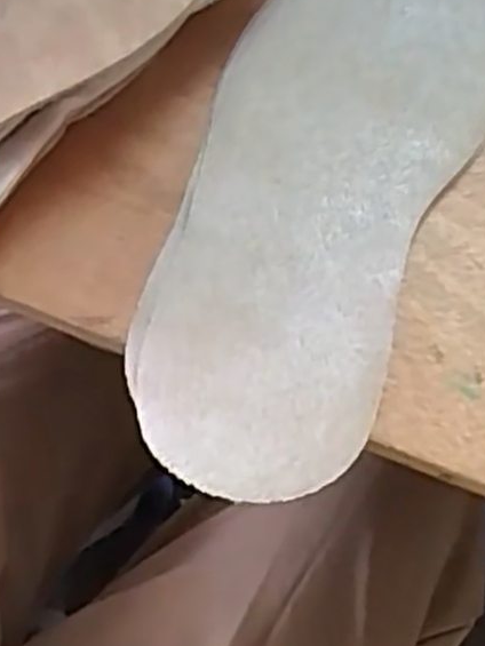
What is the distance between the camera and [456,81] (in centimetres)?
34.5

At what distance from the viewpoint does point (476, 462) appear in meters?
0.291

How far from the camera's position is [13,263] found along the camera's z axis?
32.0 centimetres

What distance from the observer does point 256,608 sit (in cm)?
42.3

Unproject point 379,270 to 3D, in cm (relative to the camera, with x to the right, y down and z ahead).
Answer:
(4.7, -1.8, 30.8)

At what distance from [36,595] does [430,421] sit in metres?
0.273

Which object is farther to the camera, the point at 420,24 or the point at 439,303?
the point at 420,24

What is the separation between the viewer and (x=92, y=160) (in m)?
0.337

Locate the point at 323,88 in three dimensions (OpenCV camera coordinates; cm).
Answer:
(3.1, -9.0, 34.0)

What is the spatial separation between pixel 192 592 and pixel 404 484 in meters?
0.128

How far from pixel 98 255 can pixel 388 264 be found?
10.1 cm

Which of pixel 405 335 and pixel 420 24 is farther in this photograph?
pixel 420 24

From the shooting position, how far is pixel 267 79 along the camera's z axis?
0.346 metres

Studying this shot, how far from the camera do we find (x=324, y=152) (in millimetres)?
326

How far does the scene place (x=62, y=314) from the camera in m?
0.313

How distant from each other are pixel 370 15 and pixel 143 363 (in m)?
0.172

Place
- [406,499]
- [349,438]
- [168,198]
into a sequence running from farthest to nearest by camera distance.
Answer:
[406,499] > [168,198] > [349,438]

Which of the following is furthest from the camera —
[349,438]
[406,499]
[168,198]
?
[406,499]

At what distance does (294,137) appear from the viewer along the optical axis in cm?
33.0

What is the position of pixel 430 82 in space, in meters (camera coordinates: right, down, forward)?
(0.073, -0.093, 0.343)

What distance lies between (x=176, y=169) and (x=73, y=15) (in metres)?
0.064

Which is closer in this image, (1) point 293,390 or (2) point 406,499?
(1) point 293,390

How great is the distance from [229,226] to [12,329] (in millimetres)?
228
